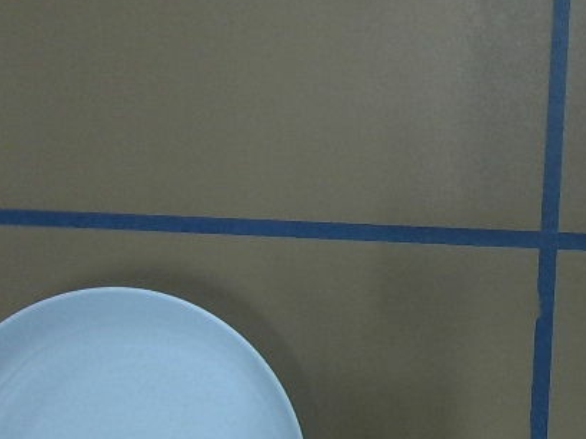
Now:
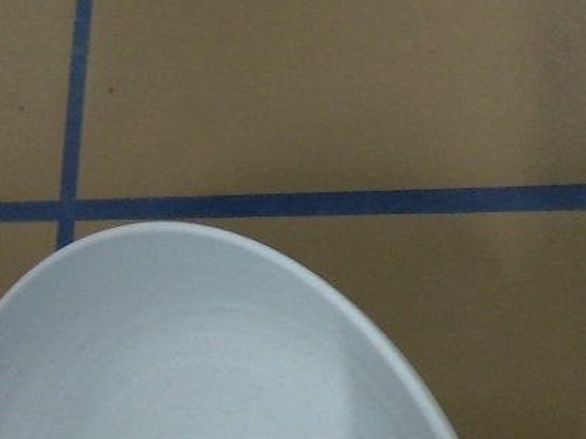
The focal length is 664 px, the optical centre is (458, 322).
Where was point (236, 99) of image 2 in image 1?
[44, 143]
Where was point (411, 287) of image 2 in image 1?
[162, 281]
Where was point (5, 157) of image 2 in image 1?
out of view
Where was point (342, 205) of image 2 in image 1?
[117, 223]
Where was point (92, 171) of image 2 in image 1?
out of view
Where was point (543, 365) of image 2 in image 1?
[246, 334]
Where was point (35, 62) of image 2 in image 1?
out of view
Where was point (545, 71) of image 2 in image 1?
[259, 145]
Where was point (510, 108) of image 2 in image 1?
[235, 167]
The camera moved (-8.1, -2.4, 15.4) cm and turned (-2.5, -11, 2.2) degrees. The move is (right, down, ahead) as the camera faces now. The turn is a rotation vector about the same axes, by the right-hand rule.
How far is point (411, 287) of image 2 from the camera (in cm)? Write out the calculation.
In image 1: (162, 281)
Lens distortion: small
With the camera's turn undone = (162, 281) rotated by (2.5, 11, -2.2) degrees = (302, 264)
Shift in x = 302 − 411 = -109 px
Pixels from centre = 302 − 458 = -156 px
Depth = (focal length × move right − pixels from centre × move ahead) ÷ shift = (664 × (-8.1) − (-156) × 15.4) ÷ (-109) = (-5378.4 − (-2402.4)) ÷ (-109) = -2976 ÷ (-109) = 27.3 cm
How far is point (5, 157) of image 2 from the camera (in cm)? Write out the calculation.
In image 1: out of view, so can't triangulate
Depth by eye ≈ 32.8 cm
